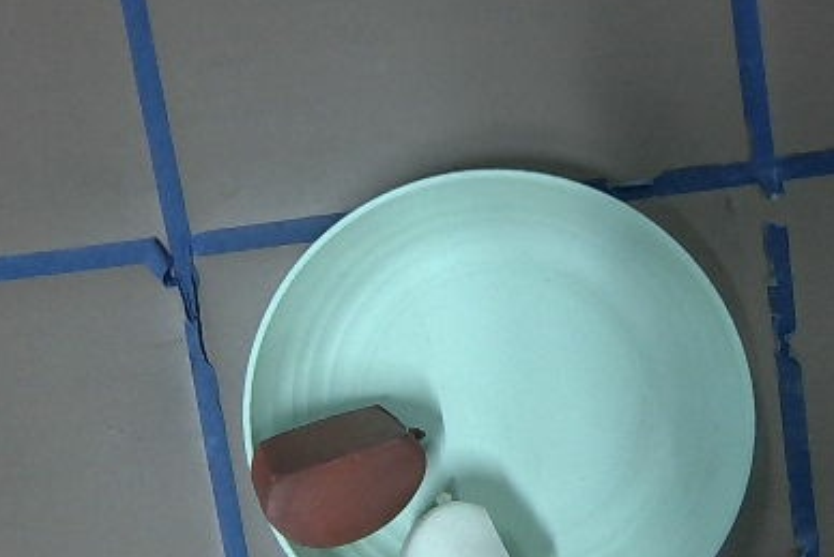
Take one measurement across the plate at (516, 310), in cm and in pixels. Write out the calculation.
Physical span ~ 20.5 cm
Edge pixels: (245, 386), (754, 445)
Apparent span = sqrt((754 - 245)**2 + (445 - 386)**2) = 512 px
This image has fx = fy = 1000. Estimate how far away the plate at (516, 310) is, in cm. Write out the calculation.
Depth = focal length * physical span / apparent span = 1000 * 20.5 / 512 = 40.0 cm
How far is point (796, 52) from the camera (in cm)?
39.5
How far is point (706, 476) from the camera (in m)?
0.406
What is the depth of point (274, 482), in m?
0.370
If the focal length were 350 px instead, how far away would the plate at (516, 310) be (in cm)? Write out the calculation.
Depth = focal length * physical span / apparent span = 350 * 20.5 / 512 = 14.0 cm
